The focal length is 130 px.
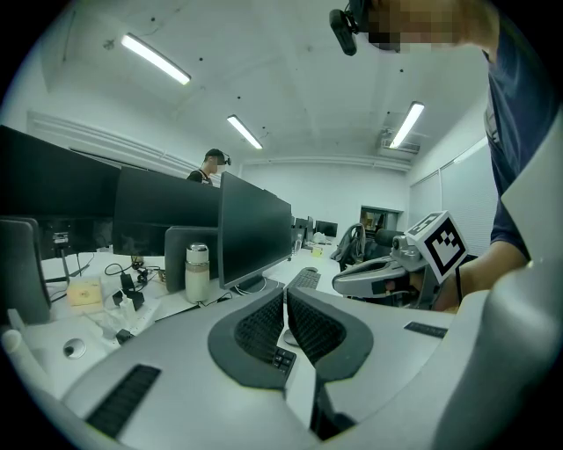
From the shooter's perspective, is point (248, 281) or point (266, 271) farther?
point (266, 271)

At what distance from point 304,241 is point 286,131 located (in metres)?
3.032

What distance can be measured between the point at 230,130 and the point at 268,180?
1858 mm

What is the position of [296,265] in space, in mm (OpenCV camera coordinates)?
(111, 329, 998)

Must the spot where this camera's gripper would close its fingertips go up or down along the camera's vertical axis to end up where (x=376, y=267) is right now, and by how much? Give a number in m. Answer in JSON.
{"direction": "down", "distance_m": 0.021}

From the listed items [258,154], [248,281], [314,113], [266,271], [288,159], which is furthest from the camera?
[258,154]

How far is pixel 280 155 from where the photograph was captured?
3872 mm

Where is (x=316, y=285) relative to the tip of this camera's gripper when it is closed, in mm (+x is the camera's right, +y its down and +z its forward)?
(173, 280, 556)

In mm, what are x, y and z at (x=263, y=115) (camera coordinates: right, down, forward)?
(-451, -2555, 2603)

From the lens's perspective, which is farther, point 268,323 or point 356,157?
point 356,157

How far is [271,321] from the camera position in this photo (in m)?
0.082

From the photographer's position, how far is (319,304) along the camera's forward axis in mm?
75

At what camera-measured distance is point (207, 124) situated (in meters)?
2.691

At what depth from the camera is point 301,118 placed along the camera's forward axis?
8.483 feet

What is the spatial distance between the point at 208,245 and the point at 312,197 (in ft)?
11.074

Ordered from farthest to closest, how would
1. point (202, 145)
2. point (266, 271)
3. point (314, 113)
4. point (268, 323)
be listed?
point (202, 145) → point (314, 113) → point (266, 271) → point (268, 323)

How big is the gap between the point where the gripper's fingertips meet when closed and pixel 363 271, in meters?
0.160

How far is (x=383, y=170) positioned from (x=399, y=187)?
62.1 cm

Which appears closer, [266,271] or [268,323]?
[268,323]

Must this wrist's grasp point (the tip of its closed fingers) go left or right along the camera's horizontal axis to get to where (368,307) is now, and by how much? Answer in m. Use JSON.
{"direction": "right", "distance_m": 0.044}

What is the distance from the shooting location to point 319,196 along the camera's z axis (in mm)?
3530

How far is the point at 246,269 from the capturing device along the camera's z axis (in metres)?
0.407

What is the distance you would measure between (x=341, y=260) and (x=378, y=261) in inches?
45.52

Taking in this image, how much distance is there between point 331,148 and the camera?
11.008 ft

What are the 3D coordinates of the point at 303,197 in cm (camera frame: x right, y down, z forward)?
(57.8, -74.6, 368.2)

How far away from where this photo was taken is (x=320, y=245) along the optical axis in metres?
2.260

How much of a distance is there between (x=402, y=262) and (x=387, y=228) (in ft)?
13.205
